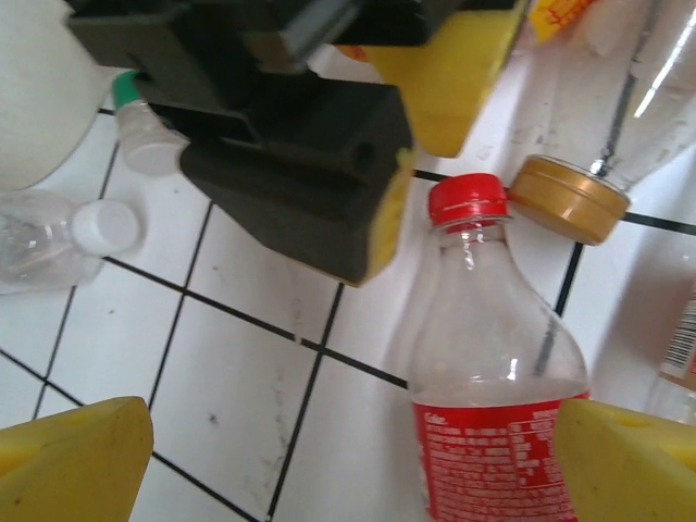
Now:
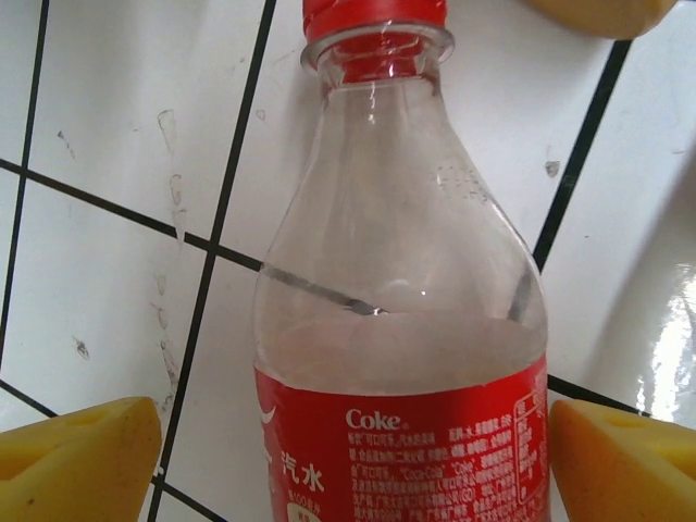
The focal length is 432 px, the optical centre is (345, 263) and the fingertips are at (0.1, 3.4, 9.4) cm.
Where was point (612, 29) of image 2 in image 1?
[573, 237]
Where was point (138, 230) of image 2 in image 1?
[265, 334]
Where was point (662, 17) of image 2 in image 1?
[602, 241]
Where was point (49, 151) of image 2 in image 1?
[205, 278]
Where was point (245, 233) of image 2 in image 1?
[346, 340]
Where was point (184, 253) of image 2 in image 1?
[299, 352]
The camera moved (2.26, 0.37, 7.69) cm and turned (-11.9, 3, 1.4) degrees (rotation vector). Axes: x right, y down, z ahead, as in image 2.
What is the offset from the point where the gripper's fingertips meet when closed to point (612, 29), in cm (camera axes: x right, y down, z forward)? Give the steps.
In image 1: (573, 237)
Lens distortion: small
With the camera's turn undone = (573, 237) rotated by (11.9, -3, -1.4) degrees = (550, 141)
Disparity in y = 141 − 29 = 112 px
Pixels from centre = 141 − 263 = -122 px
Depth = (focal length × move down − pixels from centre × move ahead) ÷ disparity = (432 × 0.37 − (-122) × 7.69) ÷ 112 = (159.84 − (-938.18)) ÷ 112 = 1098.02 ÷ 112 = 9.8 cm
Right of the camera ≈ 6.2 cm
Down from the camera ≈ -5.4 cm
From the fingertips = (right, down, depth) − fingertips = (6.2, -5.4, 9.8) − (0.1, 3.4, 9.4) = (6.1, -8.8, 0.4) cm
Is that point where the fingertips would close? no
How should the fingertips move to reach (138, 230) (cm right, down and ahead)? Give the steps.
In image 1: (265, 334)
Lens distortion: small
With the camera's turn undone = (265, 334) rotated by (11.9, -3, -1.4) degrees = (243, 246)
Disparity in x = 243 − 138 = 105 px
Pixels from centre = 243 − 345 = -102 px
Depth = (focal length × move right − pixels from centre × move ahead) ÷ disparity = (432 × 2.26 − (-102) × 7.69) ÷ 105 = (976.32 − (-784.38)) ÷ 105 = 1760.7 ÷ 105 = 16.8 cm
Right of the camera = (x − centre x) × depth ÷ focal length = (138 − 345) × 16.8 ÷ 432 = -8.1 cm
Down from the camera = (y − centre y) × depth ÷ focal length = (230 − 263) × 16.8 ÷ 432 = -1.3 cm
From the fingertips = (right, down, depth) − fingertips = (-8.1, -1.3, 16.8) − (0.1, 3.4, 9.4) = (-8.2, -4.7, 7.4) cm
Is that point where the fingertips would close? no
